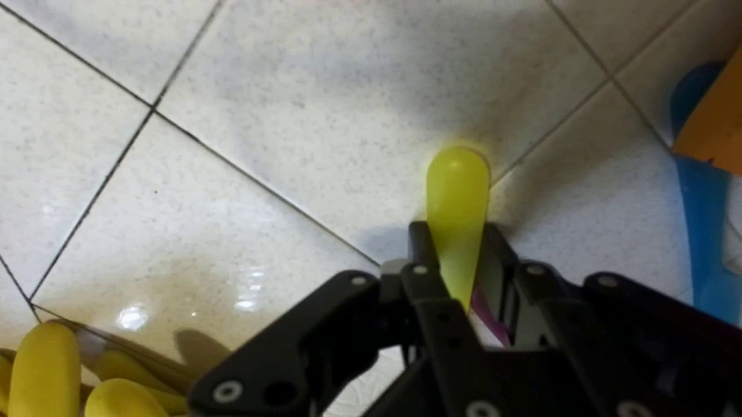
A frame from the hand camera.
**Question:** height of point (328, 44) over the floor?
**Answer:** 0.000 meters

